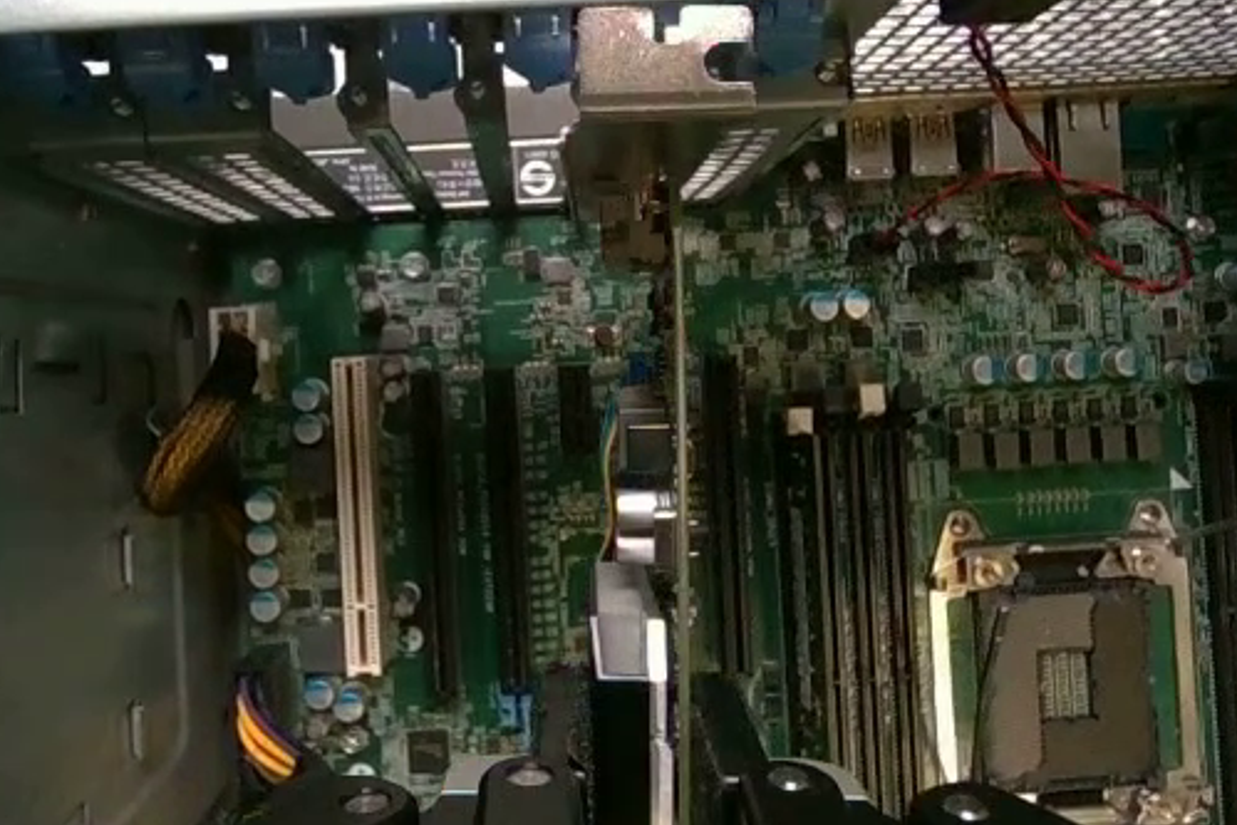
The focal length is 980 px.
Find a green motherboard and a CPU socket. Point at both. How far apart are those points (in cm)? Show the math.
Green motherboard: pixel (511, 345), depth ~ 27.7 cm
CPU socket: pixel (1067, 655), depth ~ 27.7 cm
Gap across the image ~ 18.2 cm
Depth gap = 27.7 - 27.7 = 0.0 cm
Total distance = sqrt(gap across the image**2 + depth gap**2) = sqrt(18.2**2 + 0.0**2) = 18.2 cm
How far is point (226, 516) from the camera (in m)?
0.268
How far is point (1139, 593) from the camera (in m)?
0.276
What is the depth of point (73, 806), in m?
0.187
